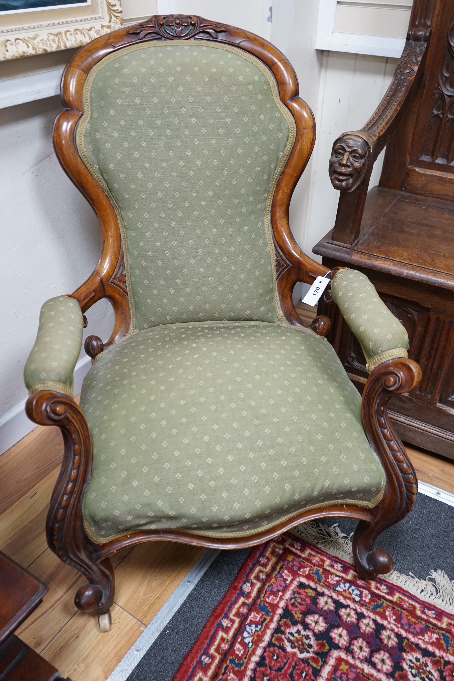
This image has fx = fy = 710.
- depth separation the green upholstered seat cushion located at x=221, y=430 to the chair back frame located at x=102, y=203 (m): 0.2
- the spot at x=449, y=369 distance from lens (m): 1.6
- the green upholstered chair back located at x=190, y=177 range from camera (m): 1.4
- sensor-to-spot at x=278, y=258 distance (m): 1.5
